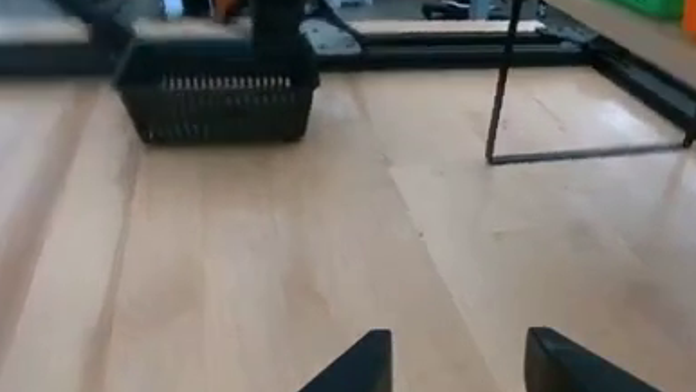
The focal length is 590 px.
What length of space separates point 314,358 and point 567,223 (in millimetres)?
207

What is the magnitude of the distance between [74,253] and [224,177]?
4.61 inches

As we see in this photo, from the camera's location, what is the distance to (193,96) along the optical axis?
1.476 feet

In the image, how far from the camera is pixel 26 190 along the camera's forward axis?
0.424m

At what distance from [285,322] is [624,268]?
21.1 cm

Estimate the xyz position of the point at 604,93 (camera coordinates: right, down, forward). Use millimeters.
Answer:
(267, -107, 592)

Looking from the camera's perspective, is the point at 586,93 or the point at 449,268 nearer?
the point at 449,268

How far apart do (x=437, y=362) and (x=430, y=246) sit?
3.87 inches

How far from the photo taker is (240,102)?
45.7 centimetres

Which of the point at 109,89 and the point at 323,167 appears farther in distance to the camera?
the point at 109,89

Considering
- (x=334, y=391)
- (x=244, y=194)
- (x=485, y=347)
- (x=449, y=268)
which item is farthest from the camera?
(x=244, y=194)

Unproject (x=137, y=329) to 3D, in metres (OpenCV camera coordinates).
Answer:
(-0.109, 0.070, 0.308)

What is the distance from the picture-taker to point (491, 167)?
45.7 cm

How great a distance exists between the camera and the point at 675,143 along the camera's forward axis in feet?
1.630

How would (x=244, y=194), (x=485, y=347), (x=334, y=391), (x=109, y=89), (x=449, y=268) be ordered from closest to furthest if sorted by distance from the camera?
(x=334, y=391)
(x=485, y=347)
(x=449, y=268)
(x=244, y=194)
(x=109, y=89)

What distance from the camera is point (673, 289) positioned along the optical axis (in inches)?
13.02

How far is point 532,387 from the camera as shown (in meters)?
0.095

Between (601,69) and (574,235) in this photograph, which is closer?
(574,235)

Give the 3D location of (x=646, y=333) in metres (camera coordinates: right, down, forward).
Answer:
(0.164, 0.075, 0.300)

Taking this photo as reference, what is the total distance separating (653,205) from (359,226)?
21.9cm

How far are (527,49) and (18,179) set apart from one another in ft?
1.671

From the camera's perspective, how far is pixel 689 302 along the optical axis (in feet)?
1.053

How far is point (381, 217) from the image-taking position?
1.304 feet
